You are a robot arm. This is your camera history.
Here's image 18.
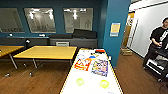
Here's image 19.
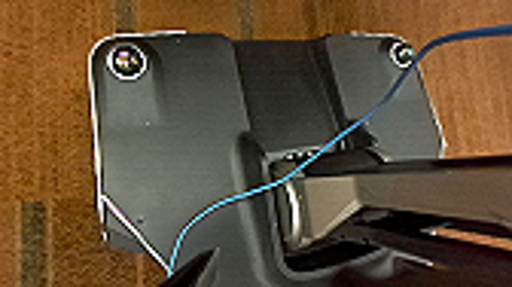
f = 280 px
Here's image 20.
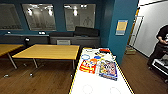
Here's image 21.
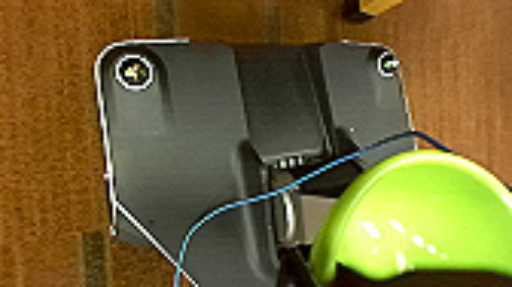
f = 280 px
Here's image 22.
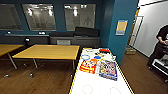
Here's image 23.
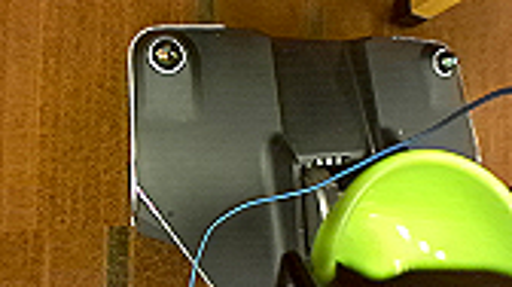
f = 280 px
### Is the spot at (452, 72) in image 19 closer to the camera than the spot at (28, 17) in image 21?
No

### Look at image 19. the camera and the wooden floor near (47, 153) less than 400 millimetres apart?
No

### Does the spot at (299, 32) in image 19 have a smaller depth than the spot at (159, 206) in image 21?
No

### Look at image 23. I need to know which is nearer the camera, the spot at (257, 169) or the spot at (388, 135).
The spot at (257, 169)

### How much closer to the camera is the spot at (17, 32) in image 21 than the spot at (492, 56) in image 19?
514 millimetres

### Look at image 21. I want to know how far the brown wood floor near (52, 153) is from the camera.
Around 626 millimetres

